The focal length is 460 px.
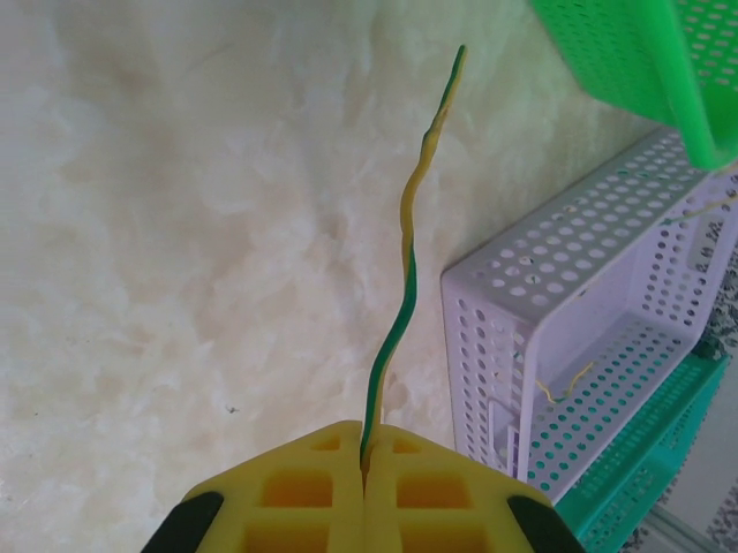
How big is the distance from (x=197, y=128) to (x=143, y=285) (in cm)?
6.7

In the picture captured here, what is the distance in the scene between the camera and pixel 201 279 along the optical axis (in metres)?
0.20

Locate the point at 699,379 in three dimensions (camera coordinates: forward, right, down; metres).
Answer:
(0.536, 0.404, 0.119)

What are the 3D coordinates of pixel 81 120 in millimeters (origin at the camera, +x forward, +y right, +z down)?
(151, -94, -54)

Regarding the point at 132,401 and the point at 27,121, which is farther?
the point at 132,401

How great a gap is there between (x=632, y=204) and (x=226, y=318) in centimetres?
28.2

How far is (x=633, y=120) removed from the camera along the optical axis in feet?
1.28

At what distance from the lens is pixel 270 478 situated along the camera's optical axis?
0.229 feet

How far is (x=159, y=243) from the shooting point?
0.18 metres

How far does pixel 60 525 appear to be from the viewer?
204 mm

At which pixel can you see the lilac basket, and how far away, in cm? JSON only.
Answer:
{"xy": [554, 289], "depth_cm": 26.0}

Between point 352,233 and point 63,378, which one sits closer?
point 63,378

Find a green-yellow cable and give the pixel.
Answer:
[407, 252]

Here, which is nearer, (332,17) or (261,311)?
(332,17)

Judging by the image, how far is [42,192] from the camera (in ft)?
0.50

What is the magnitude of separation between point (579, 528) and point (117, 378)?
42.2cm

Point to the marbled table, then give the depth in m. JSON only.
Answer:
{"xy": [172, 230], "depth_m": 0.184}

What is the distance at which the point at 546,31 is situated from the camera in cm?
27.5

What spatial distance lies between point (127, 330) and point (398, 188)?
15.3cm

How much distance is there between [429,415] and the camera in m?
0.37
